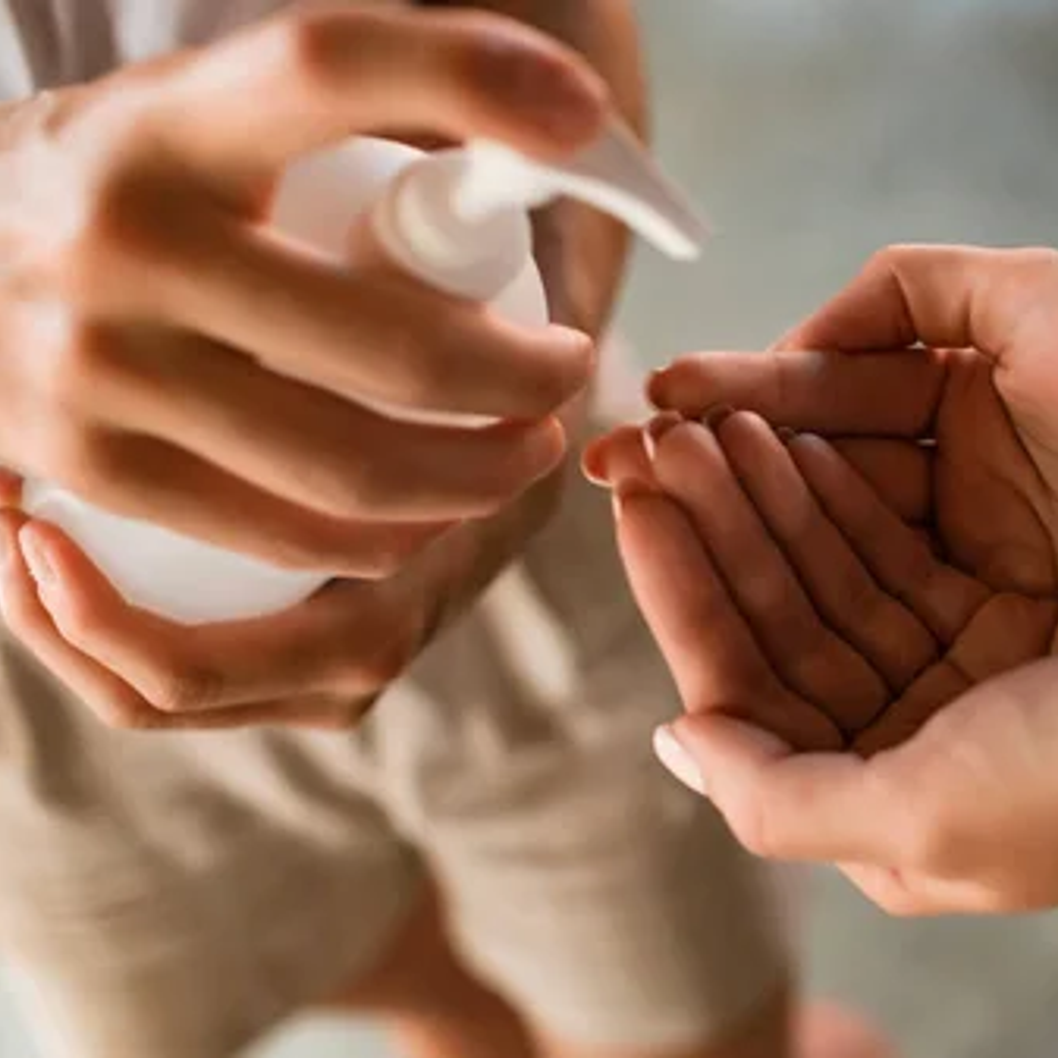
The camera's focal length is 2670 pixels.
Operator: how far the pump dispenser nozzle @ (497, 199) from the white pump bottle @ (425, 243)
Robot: 1.8 centimetres
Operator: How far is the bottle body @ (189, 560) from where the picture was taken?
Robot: 61.4 centimetres
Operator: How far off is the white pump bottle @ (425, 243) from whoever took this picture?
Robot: 54.3 centimetres
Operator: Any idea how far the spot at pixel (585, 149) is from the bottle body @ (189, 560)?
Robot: 16.9 centimetres
